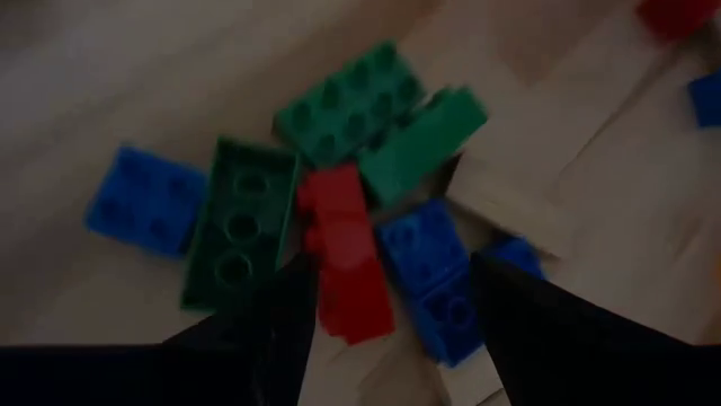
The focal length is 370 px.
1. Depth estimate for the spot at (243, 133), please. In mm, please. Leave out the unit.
162
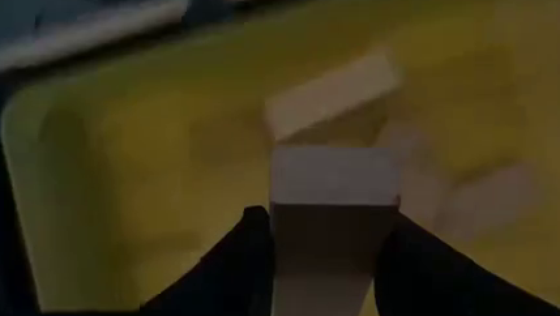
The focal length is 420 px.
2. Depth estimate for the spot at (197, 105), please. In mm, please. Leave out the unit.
235
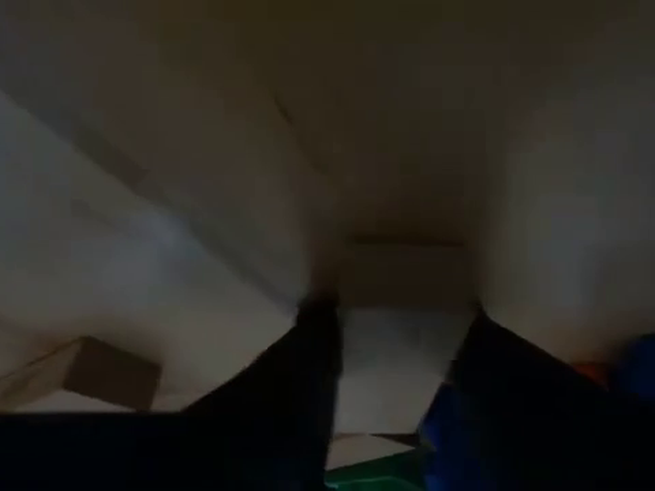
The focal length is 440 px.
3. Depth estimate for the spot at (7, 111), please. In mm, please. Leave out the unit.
65
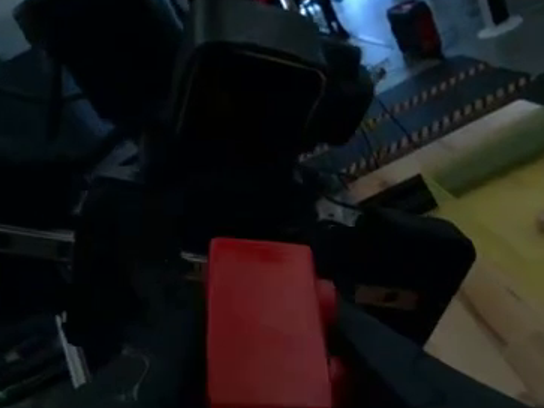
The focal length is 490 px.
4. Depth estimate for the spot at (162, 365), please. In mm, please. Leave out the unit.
67
